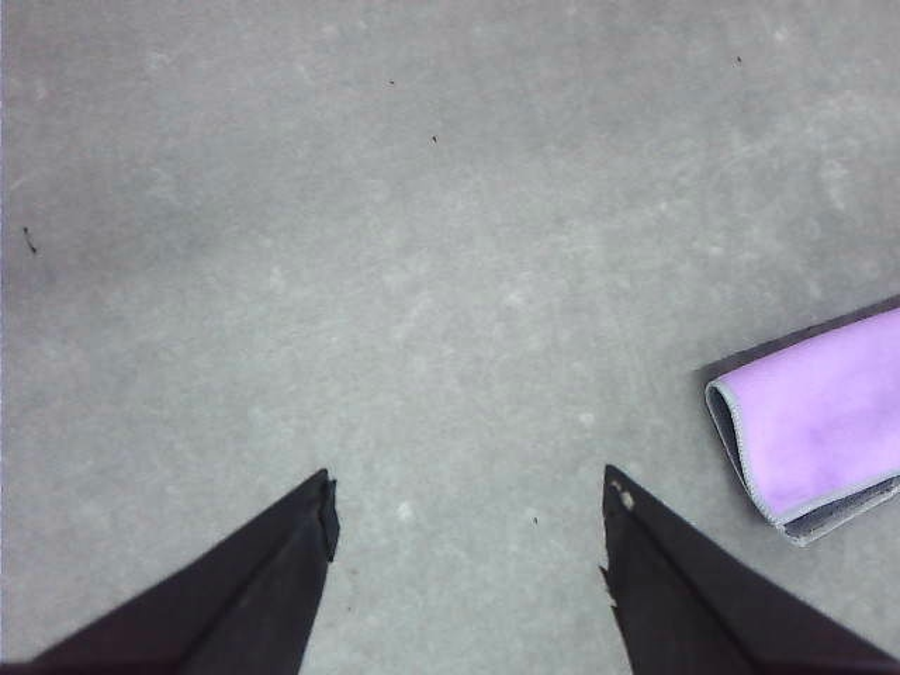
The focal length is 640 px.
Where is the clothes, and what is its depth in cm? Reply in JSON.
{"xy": [823, 421], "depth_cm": 41.6}
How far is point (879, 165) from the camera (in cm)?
46.6
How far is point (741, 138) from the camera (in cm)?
44.7
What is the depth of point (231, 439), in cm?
36.5
